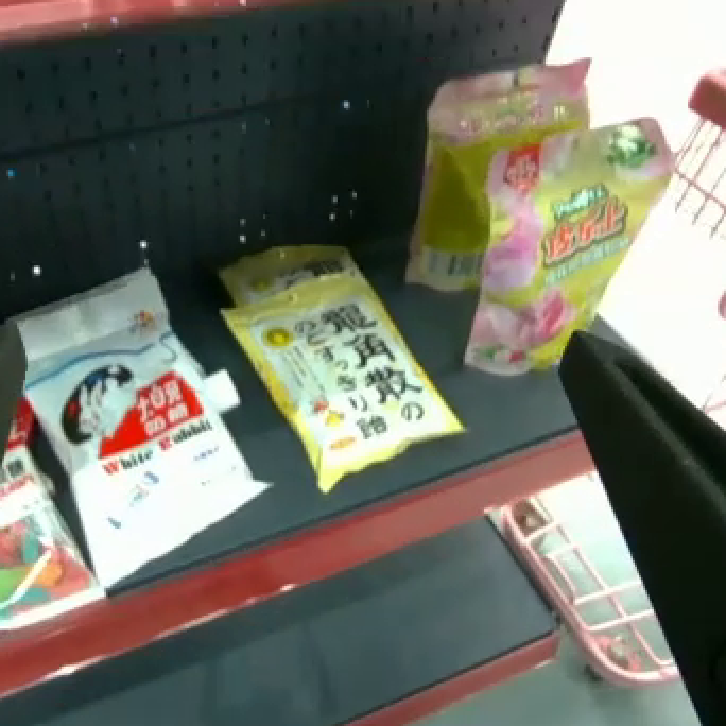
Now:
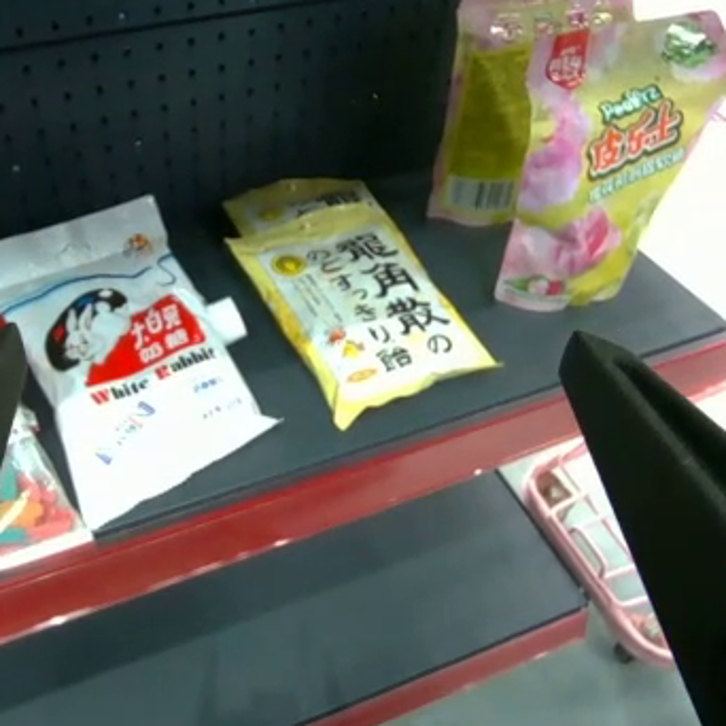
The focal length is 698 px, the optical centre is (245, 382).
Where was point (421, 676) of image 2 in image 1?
[403, 697]
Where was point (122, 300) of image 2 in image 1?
[128, 376]
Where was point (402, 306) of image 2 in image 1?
[379, 376]
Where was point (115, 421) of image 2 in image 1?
[124, 489]
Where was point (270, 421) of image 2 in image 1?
[262, 485]
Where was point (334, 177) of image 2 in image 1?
[320, 244]
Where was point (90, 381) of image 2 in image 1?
[101, 453]
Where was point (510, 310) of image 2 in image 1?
[478, 375]
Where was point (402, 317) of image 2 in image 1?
[379, 386]
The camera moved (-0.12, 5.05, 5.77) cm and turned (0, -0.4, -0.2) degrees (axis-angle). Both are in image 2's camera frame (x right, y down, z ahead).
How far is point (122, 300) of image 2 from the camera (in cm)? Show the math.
Match in image 1: (128, 376)
Lens distortion: small
Without the rotation = (128, 376) rotated by (0, 0.4, 0.2) degrees = (133, 376)
Shift in y = 376 - 300 = 76 px
Pixels from centre = 376 - 382 = -6 px
Depth = (focal length × move down - pixels from centre × move ahead) / shift = (698 × 5.05 - (-6) × 5.77) / 76 = (3524.9 - (-34.62)) / 76 = 3559.52 / 76 = 46.8 cm
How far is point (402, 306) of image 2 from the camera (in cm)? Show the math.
Match in image 1: (379, 376)
Lens distortion: small
Without the rotation = (379, 376) rotated by (0, 0.4, 0.2) degrees = (384, 376)
Shift in y = 376 - 306 = 70 px
Pixels from centre = 376 - 382 = -6 px
Depth = (focal length × move down - pixels from centre × move ahead) / shift = (698 × 5.05 - (-6) × 5.77) / 70 = (3524.9 - (-34.62)) / 70 = 3559.52 / 70 = 50.9 cm
